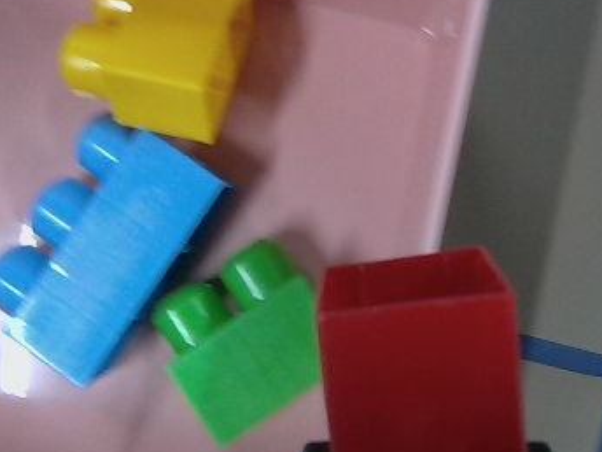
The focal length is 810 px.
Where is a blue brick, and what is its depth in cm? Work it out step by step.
Location: (119, 233)
Endpoints: (29, 348), (166, 145)
Apparent size = sqrt((166 - 29)^2 + (348 - 145)^2) = 245 px
Actual size: about 9.2 cm
Distance from the camera = focal length * actual size / apparent size = 810 * 9.2 / 245 = 30.4 cm
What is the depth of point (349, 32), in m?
0.328
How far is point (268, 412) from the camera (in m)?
0.303
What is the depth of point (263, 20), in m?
0.329
